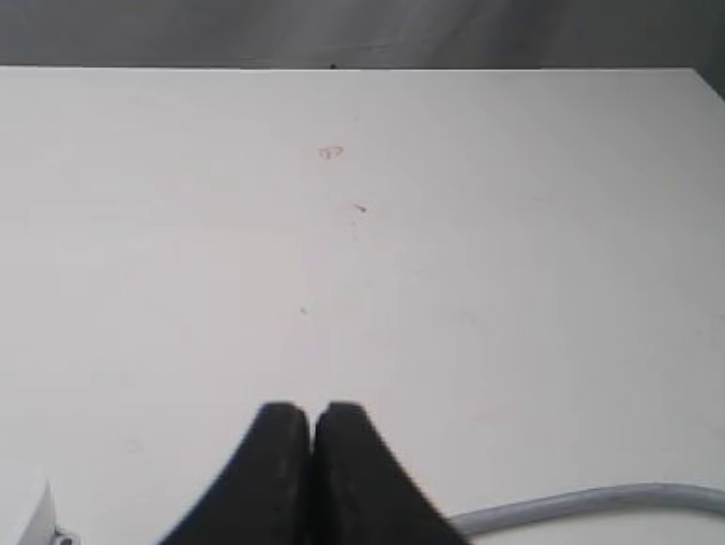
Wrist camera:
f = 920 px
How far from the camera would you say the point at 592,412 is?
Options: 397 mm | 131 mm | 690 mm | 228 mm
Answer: 397 mm
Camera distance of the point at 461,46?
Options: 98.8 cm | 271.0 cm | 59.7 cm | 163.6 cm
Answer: 98.8 cm
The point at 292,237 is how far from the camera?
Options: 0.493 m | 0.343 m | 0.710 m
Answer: 0.493 m
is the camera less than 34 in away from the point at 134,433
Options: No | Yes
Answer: Yes
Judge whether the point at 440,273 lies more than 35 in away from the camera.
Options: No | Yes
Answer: No
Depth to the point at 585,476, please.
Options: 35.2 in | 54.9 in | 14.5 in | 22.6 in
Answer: 14.5 in
